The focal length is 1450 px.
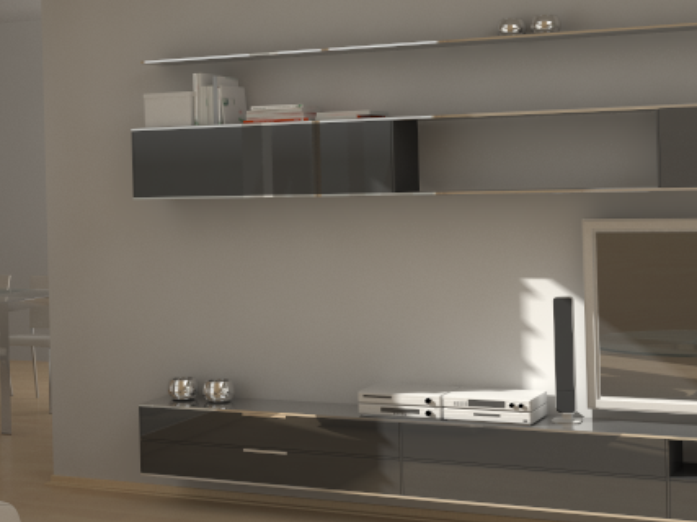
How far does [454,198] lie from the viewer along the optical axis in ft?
19.8

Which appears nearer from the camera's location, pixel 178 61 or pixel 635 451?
pixel 635 451

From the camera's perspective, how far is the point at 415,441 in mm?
5839

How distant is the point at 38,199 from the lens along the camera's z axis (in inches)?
442

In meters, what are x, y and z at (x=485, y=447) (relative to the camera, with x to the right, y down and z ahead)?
(0.52, 0.71, 5.74)

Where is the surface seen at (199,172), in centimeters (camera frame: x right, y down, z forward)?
(-63, -38, 611)

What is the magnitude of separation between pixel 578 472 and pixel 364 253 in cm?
126

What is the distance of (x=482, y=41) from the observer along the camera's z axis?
5790 millimetres

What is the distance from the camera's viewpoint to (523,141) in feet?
19.4

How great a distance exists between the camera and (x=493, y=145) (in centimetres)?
595

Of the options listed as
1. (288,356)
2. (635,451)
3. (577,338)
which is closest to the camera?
(635,451)

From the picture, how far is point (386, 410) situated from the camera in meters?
5.91

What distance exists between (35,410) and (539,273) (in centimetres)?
417

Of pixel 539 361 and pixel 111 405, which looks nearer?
pixel 539 361

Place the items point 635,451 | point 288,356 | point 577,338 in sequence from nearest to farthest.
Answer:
point 635,451 → point 577,338 → point 288,356

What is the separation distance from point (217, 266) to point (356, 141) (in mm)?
996

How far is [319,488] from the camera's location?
601cm

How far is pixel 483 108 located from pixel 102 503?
242cm

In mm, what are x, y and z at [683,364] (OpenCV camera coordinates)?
(1238, 381, 5655)

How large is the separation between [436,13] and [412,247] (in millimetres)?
970

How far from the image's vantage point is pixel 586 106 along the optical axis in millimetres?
5801

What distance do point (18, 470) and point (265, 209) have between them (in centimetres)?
197

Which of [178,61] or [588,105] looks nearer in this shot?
[588,105]
